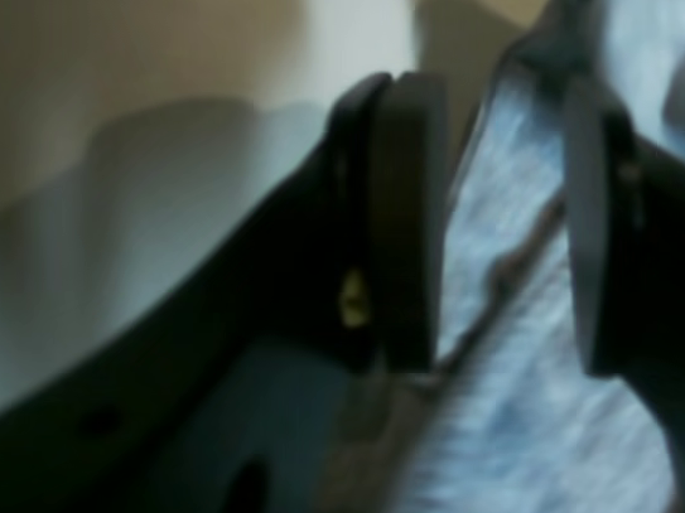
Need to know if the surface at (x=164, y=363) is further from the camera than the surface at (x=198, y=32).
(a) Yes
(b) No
b
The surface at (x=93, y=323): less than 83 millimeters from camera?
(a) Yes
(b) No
b
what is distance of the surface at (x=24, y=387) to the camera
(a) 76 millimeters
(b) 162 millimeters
b
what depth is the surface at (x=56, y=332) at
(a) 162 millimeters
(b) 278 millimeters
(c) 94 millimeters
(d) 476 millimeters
a
